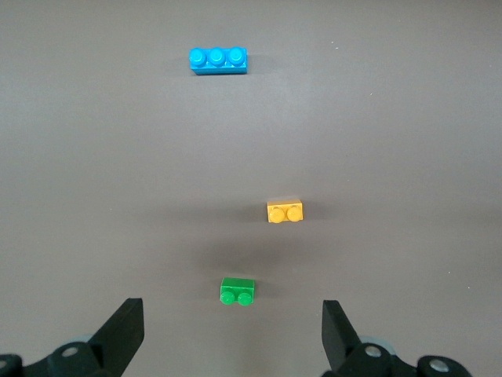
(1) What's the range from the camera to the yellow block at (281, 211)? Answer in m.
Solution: The yellow block at (281, 211) appears at a camera distance of 0.538 metres.
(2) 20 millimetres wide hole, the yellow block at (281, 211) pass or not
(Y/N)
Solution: N
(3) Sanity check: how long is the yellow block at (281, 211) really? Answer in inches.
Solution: The actual length of the yellow block at (281, 211) is close to 2.4 inches.
